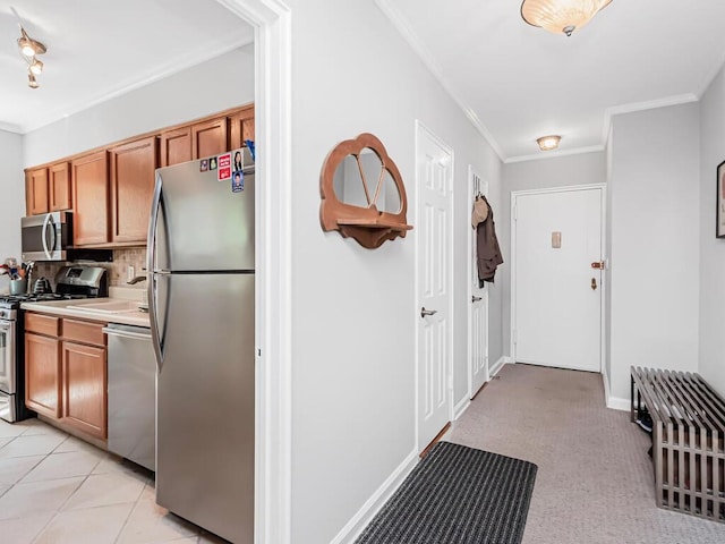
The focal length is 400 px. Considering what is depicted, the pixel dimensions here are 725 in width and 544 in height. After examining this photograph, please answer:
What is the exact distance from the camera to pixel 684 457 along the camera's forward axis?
6.63 ft

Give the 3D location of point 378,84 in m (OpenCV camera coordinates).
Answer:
(0.08, -0.91, 1.95)

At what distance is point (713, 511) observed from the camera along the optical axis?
6.38 feet

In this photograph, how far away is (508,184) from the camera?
483 cm

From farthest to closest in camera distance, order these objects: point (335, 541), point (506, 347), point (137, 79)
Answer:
point (506, 347) > point (137, 79) > point (335, 541)

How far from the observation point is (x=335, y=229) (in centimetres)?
161

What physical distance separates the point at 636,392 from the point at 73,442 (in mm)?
4216

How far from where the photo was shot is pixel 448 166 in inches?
116

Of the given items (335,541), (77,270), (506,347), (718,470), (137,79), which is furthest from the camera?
(506,347)

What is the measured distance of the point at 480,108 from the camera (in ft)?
10.9

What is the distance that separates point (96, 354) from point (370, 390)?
1.77 m

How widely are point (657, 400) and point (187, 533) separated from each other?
263 cm

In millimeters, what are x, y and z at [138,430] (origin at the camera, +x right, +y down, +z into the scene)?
(-1212, 856, 2176)

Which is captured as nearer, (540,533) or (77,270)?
(540,533)

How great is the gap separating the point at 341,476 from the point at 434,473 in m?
0.88

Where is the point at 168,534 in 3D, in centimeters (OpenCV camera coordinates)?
(-87, 118, 180)

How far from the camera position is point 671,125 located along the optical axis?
3133mm

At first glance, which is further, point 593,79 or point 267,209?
point 593,79

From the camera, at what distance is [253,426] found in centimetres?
154

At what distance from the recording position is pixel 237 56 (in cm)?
229

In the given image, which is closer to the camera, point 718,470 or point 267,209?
point 267,209

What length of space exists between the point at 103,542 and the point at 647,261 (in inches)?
154

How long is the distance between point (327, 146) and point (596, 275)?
3.89m
